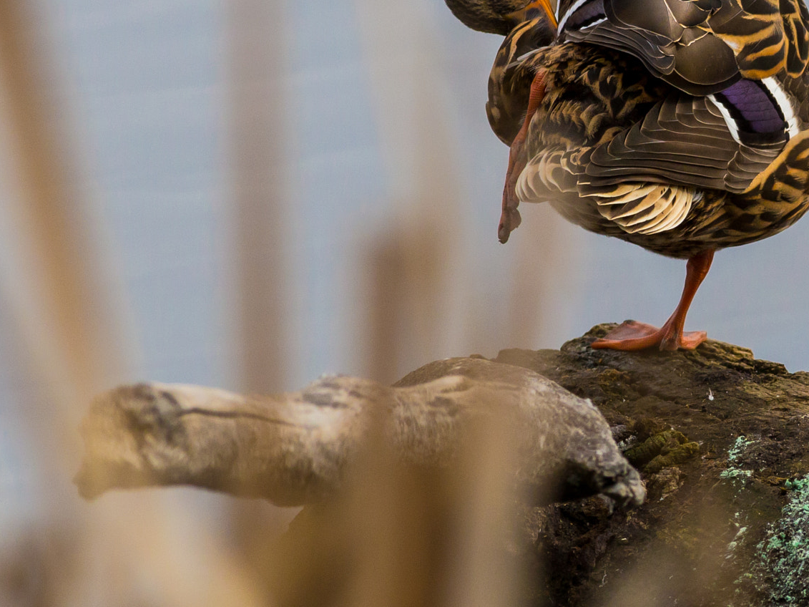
Find the true width of the driftwood branch at [340, 428]. Use mm. Format: JSON
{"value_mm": 61}
Tell me how far into the scene the driftwood branch at [340, 428] sits, measured from the camera. Use mm. Format: JSON
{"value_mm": 949}
